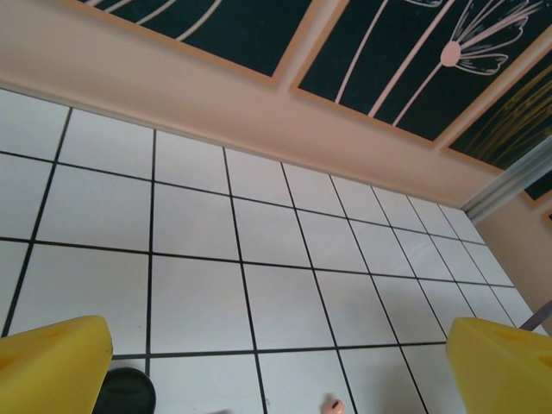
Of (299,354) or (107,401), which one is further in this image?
(299,354)

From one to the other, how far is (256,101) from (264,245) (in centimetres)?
21.8

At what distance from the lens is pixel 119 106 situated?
0.462 m

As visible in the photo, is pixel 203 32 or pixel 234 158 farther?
pixel 234 158

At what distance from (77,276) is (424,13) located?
511mm

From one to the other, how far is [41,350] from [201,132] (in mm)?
480

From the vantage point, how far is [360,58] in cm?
48.0

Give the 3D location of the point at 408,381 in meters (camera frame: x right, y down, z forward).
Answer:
(0.155, 0.199, 0.391)

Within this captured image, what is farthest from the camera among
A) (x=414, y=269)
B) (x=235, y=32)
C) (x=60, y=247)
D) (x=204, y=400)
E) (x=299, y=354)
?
(x=414, y=269)

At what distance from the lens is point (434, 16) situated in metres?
0.453

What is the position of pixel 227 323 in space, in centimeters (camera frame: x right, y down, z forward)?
(-4.6, 11.1, 33.2)

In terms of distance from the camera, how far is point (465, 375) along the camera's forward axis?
86mm

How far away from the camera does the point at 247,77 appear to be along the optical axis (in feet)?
1.540

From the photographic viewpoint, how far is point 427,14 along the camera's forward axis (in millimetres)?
449

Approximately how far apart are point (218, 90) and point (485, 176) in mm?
629

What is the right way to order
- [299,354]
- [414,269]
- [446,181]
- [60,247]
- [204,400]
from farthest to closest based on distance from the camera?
1. [446,181]
2. [414,269]
3. [299,354]
4. [60,247]
5. [204,400]

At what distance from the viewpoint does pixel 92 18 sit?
0.379 meters

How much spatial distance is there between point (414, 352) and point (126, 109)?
49.6 cm

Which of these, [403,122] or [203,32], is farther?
[403,122]

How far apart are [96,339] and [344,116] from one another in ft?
1.719

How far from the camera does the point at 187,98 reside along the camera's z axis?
0.476 meters

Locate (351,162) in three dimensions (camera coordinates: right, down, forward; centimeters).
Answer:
(14.4, -8.7, 63.9)

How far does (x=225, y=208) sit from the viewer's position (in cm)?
43.1
